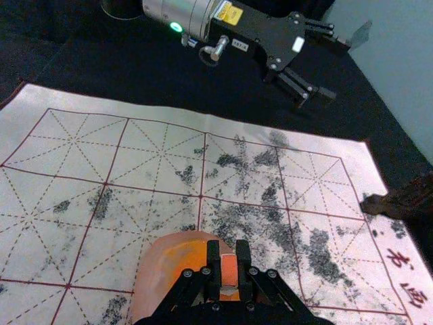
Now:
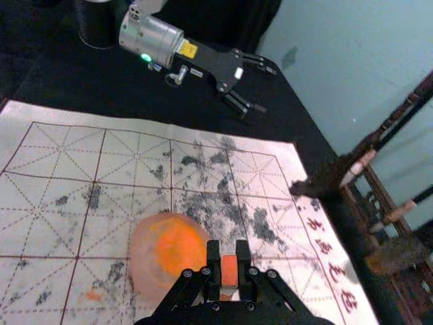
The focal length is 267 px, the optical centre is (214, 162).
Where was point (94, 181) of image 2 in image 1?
[105, 183]
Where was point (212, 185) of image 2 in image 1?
[255, 194]
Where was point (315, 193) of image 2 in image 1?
[399, 214]
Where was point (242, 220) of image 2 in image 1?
[293, 246]
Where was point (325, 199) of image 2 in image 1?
[413, 222]
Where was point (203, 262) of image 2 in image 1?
hidden
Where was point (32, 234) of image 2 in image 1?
[17, 250]
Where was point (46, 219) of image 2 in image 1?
[38, 230]
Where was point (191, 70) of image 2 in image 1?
[234, 41]
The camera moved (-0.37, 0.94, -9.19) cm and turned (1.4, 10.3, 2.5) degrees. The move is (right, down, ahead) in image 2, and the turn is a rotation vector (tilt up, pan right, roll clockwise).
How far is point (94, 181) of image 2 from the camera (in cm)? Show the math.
Same point in image 1: (105, 183)
Lens distortion: small
With the camera's turn undone = (105, 183) rotated by (-1.4, -10.3, -2.5) degrees = (45, 198)
Parallax in x = 45 − 94 = -49 px
Pixels from centre = 45 − 214 = -169 px
Depth = (focal length × move right − pixels from centre × move ahead) ÷ parallax = (267 × (-0.37) − (-169) × (-9.19)) ÷ (-49) = (-98.79 − 1553.11) ÷ (-49) = -1651.9 ÷ (-49) = 33.7 cm
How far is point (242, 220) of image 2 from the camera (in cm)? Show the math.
Same point in image 1: (293, 246)
Lens distortion: small
With the camera's turn undone = (293, 246) rotated by (-1.4, -10.3, -2.5) degrees = (247, 248)
Parallax in y = 248 − 220 = 28 px
Pixels from centre = 248 − 162 = 86 px
Depth = (focal length × move down − pixels from centre × move ahead) ÷ parallax = (267 × 0.94 − 86 × (-9.19)) ÷ 28 = (250.98 − (-790.34)) ÷ 28 = 1041.32 ÷ 28 = 37.2 cm
